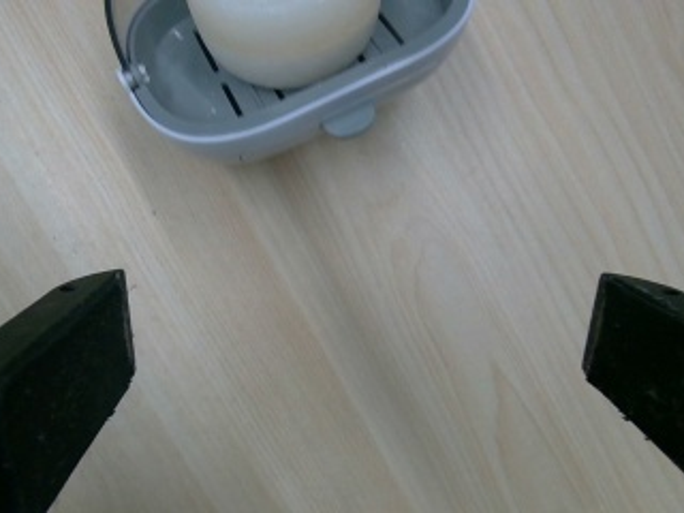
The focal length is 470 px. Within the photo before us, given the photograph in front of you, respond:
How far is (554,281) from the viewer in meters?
0.238

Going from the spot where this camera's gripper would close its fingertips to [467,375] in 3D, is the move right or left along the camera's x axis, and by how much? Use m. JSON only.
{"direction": "right", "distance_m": 0.059}

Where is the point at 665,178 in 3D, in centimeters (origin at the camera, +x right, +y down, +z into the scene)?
(16.5, -4.0, 24.6)

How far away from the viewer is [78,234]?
199 millimetres

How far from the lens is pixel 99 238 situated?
0.201m

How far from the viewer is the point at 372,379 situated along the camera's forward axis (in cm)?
22.5

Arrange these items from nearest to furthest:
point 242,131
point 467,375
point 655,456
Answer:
1. point 242,131
2. point 467,375
3. point 655,456

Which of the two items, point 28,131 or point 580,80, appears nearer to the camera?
point 28,131

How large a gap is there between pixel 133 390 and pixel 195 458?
0.143 feet

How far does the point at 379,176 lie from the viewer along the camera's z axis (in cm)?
22.1

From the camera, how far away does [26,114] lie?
0.636ft

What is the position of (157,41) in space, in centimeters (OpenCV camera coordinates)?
(-7.6, -8.8, 18.5)

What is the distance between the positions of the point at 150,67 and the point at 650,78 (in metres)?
0.241

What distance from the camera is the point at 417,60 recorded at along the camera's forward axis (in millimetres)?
161

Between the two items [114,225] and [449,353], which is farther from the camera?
[449,353]

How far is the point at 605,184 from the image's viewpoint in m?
0.241

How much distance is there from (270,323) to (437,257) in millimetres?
86

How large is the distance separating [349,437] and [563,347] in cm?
11.7

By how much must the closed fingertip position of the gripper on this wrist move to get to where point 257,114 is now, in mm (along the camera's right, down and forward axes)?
(-31, -54, 41)

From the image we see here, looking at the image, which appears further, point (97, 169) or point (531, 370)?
point (531, 370)

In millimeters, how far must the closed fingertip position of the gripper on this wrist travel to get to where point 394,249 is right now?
113

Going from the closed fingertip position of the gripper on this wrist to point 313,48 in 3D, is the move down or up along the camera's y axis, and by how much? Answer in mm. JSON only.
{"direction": "up", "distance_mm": 76}

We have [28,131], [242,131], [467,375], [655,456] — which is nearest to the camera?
[242,131]

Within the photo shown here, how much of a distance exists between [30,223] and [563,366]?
26.2 centimetres

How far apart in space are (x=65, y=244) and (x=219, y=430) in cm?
11.0

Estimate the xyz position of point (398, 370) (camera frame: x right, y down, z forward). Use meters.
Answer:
(0.027, 0.055, 0.227)

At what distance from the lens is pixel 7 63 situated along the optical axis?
19.2 centimetres
